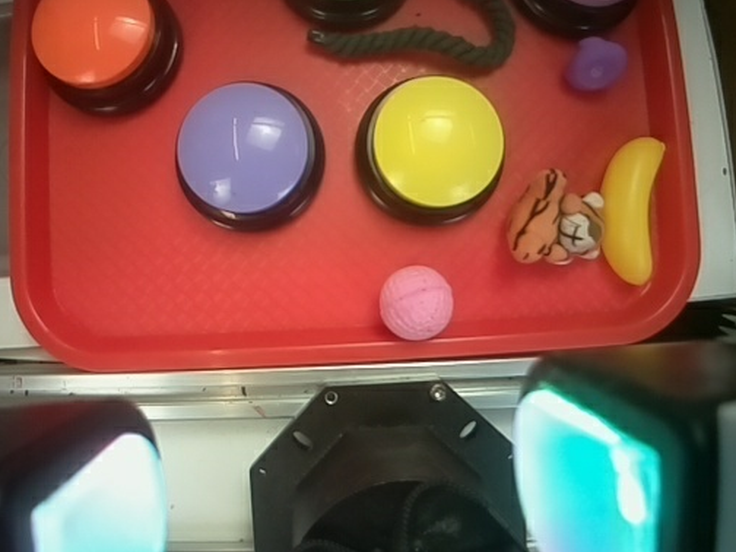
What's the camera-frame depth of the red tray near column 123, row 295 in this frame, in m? 0.278
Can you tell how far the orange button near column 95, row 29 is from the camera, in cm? 24.9
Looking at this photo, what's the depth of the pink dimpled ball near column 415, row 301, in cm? 25.8
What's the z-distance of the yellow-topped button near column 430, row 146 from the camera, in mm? 256
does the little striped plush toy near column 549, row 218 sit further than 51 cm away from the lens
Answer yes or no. No.
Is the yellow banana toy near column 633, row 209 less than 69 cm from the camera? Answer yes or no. Yes.
